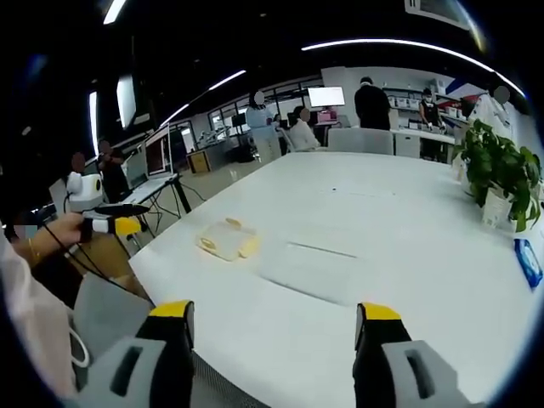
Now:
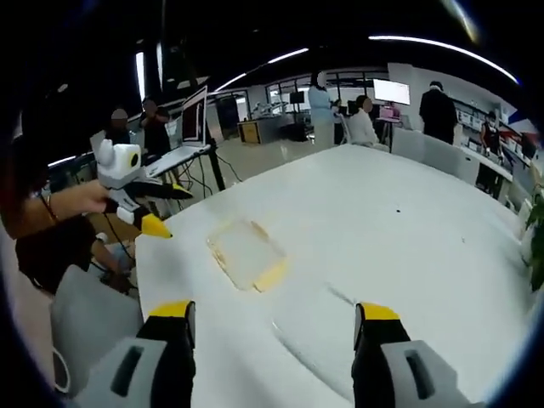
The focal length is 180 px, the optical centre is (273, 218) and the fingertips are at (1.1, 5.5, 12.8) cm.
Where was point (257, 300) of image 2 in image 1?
[244, 263]
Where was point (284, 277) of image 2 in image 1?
[260, 244]
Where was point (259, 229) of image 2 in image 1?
[233, 221]
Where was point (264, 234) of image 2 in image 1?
[238, 224]
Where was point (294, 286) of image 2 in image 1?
[268, 248]
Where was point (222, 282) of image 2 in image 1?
[214, 261]
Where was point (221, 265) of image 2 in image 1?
[211, 252]
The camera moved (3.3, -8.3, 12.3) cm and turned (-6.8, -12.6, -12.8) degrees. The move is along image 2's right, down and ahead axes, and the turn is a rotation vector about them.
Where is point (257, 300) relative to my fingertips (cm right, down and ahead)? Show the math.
In image 1: (244, 263)
Lens distortion: too large to triangulate
Estimated depth ≈ 25.5 cm
Right of the camera ≈ -2.3 cm
Down from the camera ≈ 12.6 cm
Offset = (right, down, depth) - fingertips = (-2.3, 12.6, 25.5) - (1.1, 5.5, 12.8) = (-3.4, 7.1, 12.7) cm
Would closing now pinch that exact spot? no
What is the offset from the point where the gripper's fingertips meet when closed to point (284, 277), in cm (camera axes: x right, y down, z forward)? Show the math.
In image 1: (260, 244)
Lens distortion: small
Corrected for the turn = (260, 244) rotated by (6.8, 12.6, 12.8) degrees = (296, 224)
Disparity in y = 224 - 277 = -53 px
Pixels from centre = 224 - 218 = 6 px
Depth = (focal length * move down - pixels from centre * move ahead) / disparity = (180 * (-8.3) - 6 * 12.3) / (-53) = (-1494 - 73.8) / (-53) = -1567.8 / (-53) = 29.6 cm
Right of the camera ≈ 2.0 cm
Down from the camera ≈ 10.2 cm
Offset = (right, down, depth) - fingertips = (2.0, 10.2, 29.6) - (1.1, 5.5, 12.8) = (0.9, 4.7, 16.8) cm
Would closing now pinch that exact spot? no
